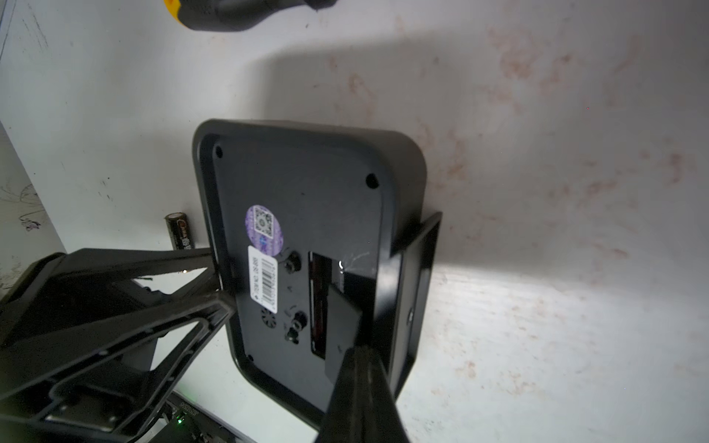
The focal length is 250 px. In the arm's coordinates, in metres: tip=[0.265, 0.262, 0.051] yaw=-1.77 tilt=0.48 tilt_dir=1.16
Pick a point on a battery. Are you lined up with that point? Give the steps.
Battery: pixel (178, 229)
Spot straight below the gripper: (397, 292)
Gap right in the image ~ -0.184 m
Gap up in the image ~ 0.002 m
Image right, in the arm's axes = (cos(yaw), sin(yaw)) = (cos(-1.77), sin(-1.77)) = (-0.198, -0.980)
Image up, in the arm's axes = (-sin(yaw), cos(yaw)) = (0.980, -0.198)
Move = gap right * image right + gap up * image up = -0.184 * (-0.198, -0.980) + 0.002 * (0.980, -0.198) = (0.038, 0.180) m
Goal = tip + move = (0.265, 0.262) + (0.038, 0.180) = (0.303, 0.442) m
Length of the move = sqrt(0.038**2 + 0.180**2) = 0.184 m
Lined up (within 0.02 m)? 0.184 >= 0.02, so no
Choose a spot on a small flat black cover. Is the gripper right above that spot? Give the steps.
Small flat black cover: pixel (343, 325)
Spot straight below the gripper: (397, 292)
Gap right in the image ~ -0.007 m
Gap up in the image ~ 0.012 m (as if seen from straight overhead; perspective puts the point's pixel below the landing spot)
Image right, in the arm's axes = (cos(yaw), sin(yaw)) = (cos(-1.77), sin(-1.77)) = (-0.198, -0.980)
Image up, in the arm's axes = (-sin(yaw), cos(yaw)) = (0.980, -0.198)
Move = gap right * image right + gap up * image up = -0.007 * (-0.198, -0.980) + 0.012 * (0.980, -0.198) = (0.013, 0.004) m
Goal = tip + move = (0.265, 0.262) + (0.013, 0.004) = (0.278, 0.266) m
Length of the move = sqrt(0.013**2 + 0.004**2) = 0.014 m
Lined up (within 0.02 m)? 0.014 < 0.02, so yes
